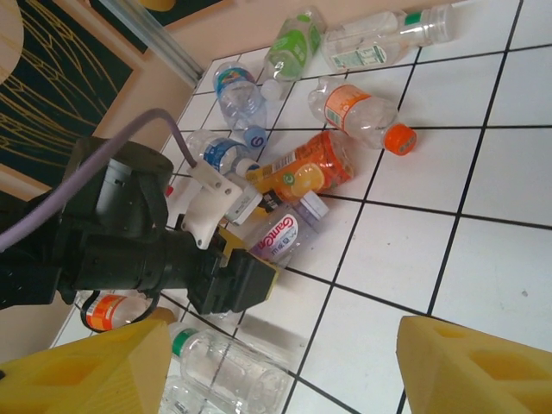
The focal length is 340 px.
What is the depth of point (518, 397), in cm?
5.5
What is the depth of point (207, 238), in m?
0.30
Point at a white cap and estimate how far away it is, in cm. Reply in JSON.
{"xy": [311, 200], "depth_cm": 37.7}
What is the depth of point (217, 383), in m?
0.36
